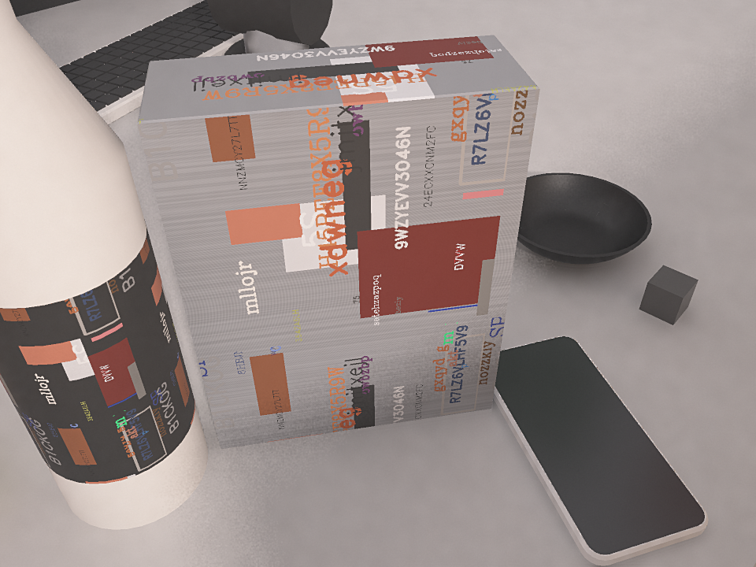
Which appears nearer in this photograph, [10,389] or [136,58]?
[10,389]

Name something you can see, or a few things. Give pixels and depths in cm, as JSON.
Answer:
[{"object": "bowl", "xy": [580, 218], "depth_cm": 54.1}, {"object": "box", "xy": [342, 227], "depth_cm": 29.8}]

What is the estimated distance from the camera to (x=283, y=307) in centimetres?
32.2

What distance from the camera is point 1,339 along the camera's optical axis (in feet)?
0.851

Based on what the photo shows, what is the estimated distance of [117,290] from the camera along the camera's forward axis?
0.866 feet

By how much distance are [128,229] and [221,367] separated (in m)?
0.101

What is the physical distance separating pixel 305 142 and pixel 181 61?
2.90 inches

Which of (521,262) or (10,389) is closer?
(10,389)

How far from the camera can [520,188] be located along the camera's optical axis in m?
0.302

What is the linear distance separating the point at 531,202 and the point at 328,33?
1.468ft

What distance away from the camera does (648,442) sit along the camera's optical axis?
0.371m

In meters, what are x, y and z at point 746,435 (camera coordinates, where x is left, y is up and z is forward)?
(-0.207, -0.086, 0.384)

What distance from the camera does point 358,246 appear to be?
0.306m

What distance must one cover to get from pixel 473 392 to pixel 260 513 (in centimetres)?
13.3

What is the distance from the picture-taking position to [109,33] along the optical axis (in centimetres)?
87.2

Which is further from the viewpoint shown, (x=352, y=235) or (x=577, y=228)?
(x=577, y=228)

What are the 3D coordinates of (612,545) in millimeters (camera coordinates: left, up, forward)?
(-112, -125, 326)

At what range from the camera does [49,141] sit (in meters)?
0.227
